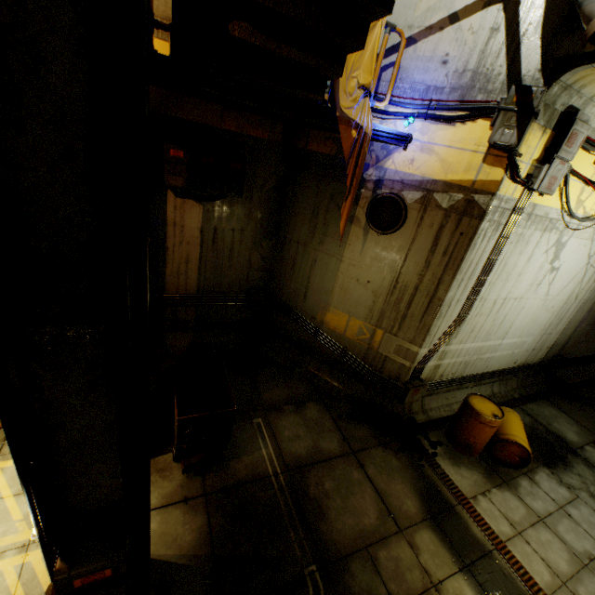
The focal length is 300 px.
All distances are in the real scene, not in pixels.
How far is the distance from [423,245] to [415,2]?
4045 millimetres

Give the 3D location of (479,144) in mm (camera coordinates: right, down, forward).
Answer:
(3079, -2590, 5039)

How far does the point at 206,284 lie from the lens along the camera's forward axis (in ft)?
24.8

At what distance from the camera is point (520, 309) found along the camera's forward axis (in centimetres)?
742

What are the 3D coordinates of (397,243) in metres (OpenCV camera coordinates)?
(2.07, -1.13, 6.17)

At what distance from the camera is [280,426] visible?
21.1 ft

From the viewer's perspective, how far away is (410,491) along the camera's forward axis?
5734 mm

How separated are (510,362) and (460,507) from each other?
4.90m

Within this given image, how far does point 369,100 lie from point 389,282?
11.2ft

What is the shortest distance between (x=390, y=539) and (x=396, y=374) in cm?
314

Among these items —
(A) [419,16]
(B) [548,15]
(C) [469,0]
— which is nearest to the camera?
(B) [548,15]

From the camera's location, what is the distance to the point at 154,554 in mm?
4105

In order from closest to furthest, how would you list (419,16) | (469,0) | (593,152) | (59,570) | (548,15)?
(59,570) → (548,15) → (469,0) → (419,16) → (593,152)

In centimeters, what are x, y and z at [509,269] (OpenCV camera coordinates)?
(453, -61, 638)

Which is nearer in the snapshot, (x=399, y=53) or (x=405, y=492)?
(x=399, y=53)

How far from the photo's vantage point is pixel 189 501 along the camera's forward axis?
4770 millimetres

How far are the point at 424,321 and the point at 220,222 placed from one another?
507 cm

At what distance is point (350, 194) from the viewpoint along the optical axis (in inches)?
215

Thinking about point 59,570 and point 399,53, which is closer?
point 59,570

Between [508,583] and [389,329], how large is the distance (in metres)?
4.50

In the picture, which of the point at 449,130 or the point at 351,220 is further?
the point at 351,220

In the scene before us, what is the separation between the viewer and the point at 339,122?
4.85 metres

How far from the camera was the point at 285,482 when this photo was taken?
5.38 meters
